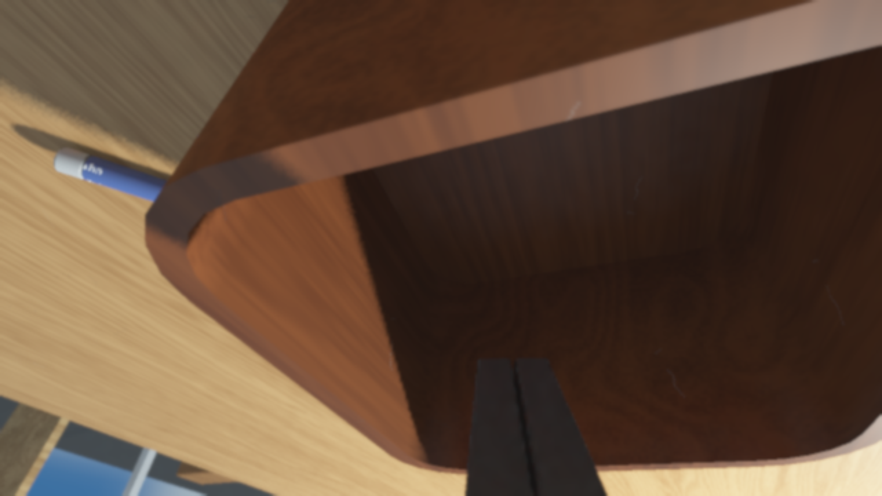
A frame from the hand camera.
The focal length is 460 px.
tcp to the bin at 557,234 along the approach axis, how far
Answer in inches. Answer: 3.8
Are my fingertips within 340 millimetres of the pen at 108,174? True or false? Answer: True
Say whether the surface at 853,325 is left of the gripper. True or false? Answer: False
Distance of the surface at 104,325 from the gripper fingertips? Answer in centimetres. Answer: 28.3
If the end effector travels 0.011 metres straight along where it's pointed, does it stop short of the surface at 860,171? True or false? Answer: True
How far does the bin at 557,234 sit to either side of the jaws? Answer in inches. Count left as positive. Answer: -1.2
